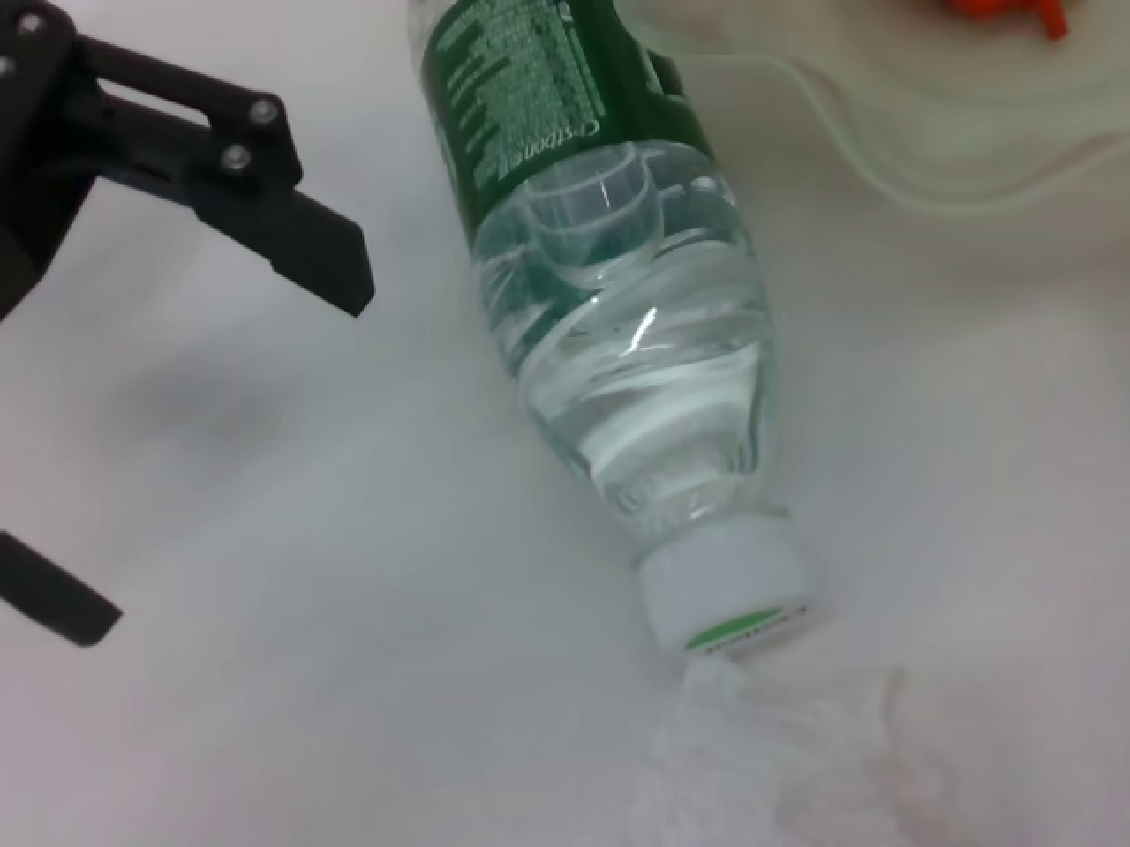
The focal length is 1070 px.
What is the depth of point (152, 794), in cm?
23.9
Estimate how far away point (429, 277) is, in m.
0.277
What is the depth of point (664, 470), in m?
0.199
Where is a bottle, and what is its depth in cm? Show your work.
Pixel: (601, 300)
Edges: (497, 348), (759, 277)
Apparent size = √((759 - 497)² + (348 - 277)²) = 271 px
Real size ≈ 5.5 cm
Depth = focal length × real size / apparent size = 1070 × 5.5 / 271 = 21.7 cm
